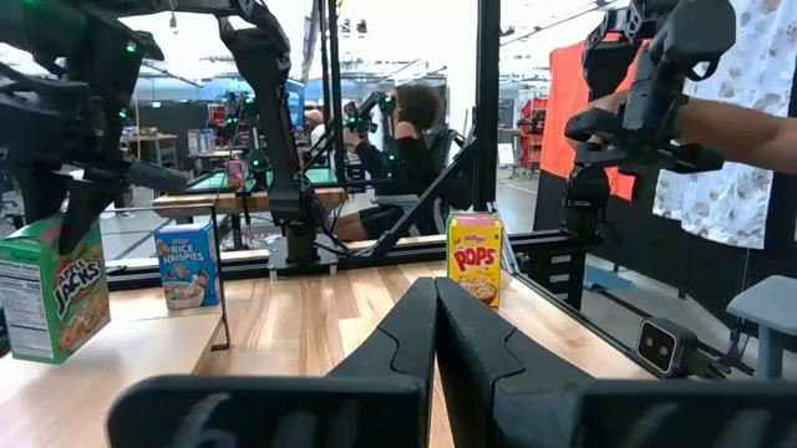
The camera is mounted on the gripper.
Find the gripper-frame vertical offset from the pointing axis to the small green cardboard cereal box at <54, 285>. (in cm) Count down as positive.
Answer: 11.7
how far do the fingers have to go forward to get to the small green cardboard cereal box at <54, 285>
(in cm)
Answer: 22.2
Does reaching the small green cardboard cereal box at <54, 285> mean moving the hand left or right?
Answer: left
